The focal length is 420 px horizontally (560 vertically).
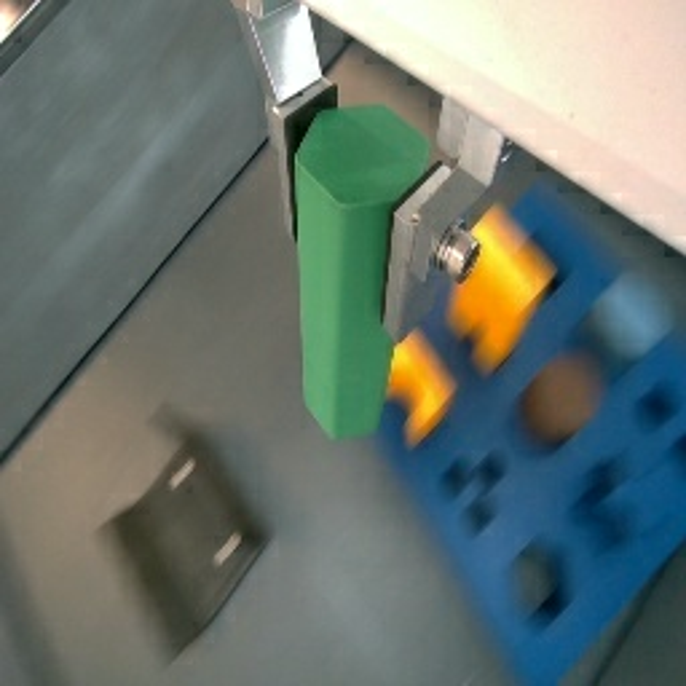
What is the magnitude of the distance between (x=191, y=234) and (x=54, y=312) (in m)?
0.164

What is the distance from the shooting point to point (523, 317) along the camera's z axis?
11.21 inches

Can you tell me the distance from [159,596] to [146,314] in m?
0.236

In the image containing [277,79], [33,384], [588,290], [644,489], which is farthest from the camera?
[33,384]

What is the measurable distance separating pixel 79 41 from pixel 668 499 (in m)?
0.600

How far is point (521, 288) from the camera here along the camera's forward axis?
26.4 centimetres

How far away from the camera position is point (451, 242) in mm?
106

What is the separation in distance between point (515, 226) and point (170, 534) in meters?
0.400

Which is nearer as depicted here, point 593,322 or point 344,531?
point 593,322

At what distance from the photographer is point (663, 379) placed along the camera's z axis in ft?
1.077

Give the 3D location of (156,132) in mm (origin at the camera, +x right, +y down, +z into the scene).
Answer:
(-203, -180, 473)

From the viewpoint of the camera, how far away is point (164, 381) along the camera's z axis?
464mm

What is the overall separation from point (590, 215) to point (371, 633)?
0.371 m

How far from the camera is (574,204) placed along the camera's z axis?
0.425 m

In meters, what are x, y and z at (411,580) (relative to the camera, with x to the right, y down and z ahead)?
(0.068, 0.159, 0.371)

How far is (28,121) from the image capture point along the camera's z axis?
0.430 metres

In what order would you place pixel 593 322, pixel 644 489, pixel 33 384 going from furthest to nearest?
pixel 33 384 > pixel 593 322 > pixel 644 489

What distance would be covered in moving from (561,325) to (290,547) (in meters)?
0.285

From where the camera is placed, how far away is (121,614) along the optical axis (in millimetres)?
408

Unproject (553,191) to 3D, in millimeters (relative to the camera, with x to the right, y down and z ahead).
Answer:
(228, -119, 434)

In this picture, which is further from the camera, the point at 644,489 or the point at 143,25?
the point at 143,25

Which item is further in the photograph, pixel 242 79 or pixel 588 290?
pixel 242 79

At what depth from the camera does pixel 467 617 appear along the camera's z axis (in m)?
0.356
